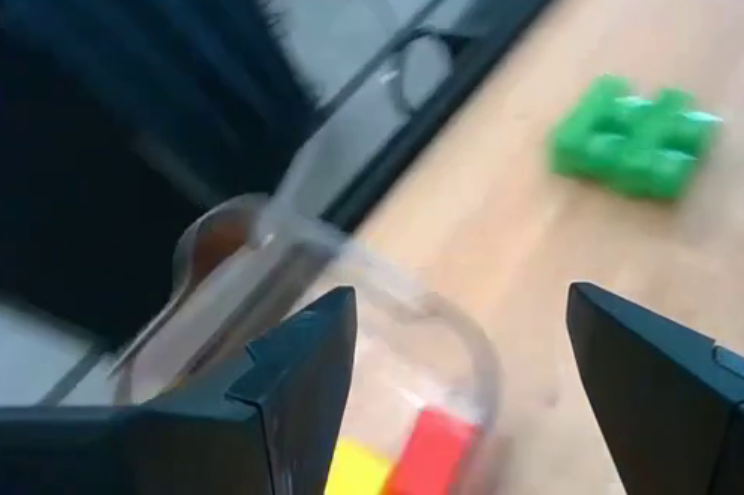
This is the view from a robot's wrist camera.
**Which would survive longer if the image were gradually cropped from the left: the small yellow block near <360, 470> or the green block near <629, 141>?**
the green block

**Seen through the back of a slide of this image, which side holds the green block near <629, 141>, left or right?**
left

